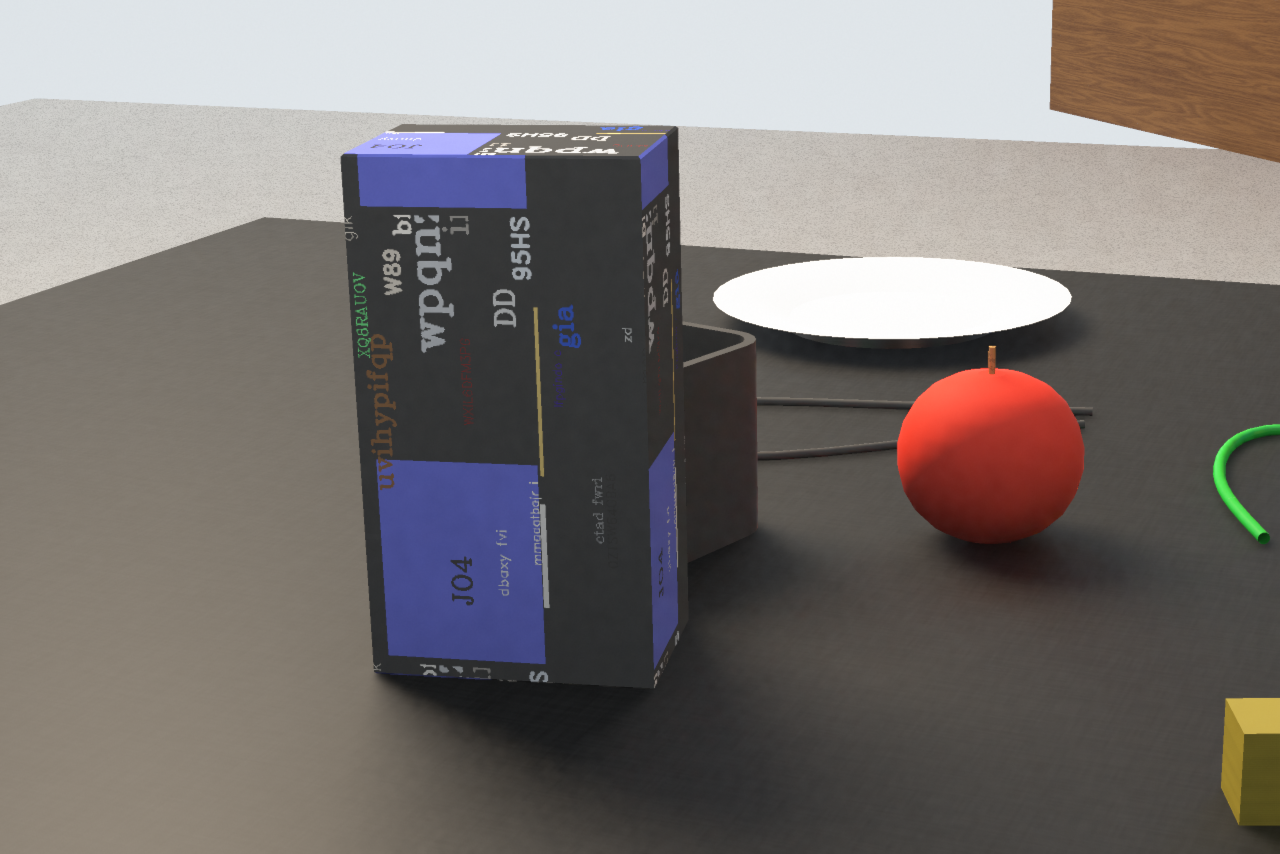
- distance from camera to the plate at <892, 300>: 1174 mm
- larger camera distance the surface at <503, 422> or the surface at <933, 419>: The surface at <933, 419>
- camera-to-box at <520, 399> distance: 674 mm
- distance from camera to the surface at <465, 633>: 700 mm
